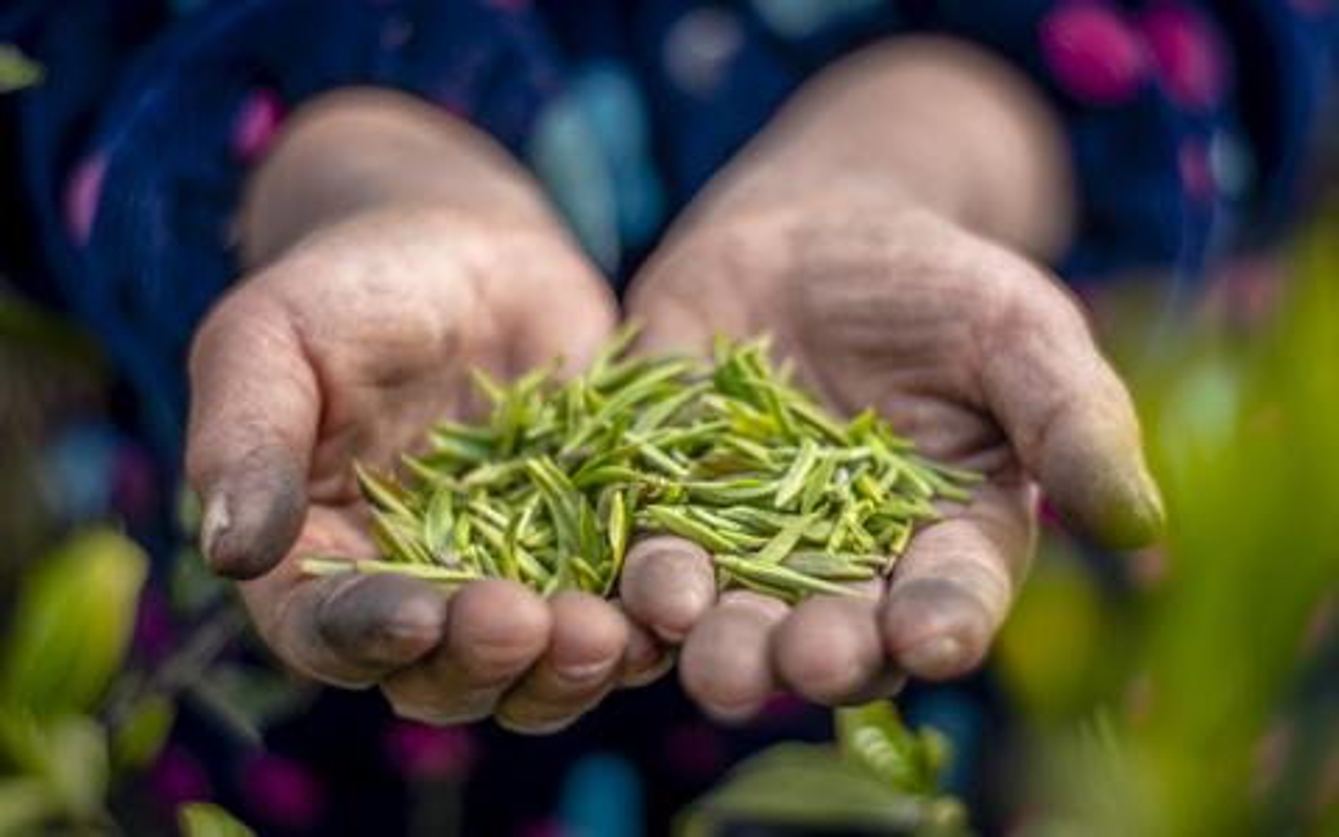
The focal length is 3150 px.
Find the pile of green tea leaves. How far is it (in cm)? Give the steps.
Position in the image: (656, 481)
Edges: (361, 486), (974, 475)
Size in pixels = sqrt((974 - 361)^2 + (486 - 475)^2) = 613 px
Real size: about 12.0 cm
Distance from the camera = focal length * real size / size in pixels = 3150 * 12.0 / 613 = 61.7 cm
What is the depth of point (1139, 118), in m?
0.728
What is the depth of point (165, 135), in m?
0.698
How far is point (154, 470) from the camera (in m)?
0.727
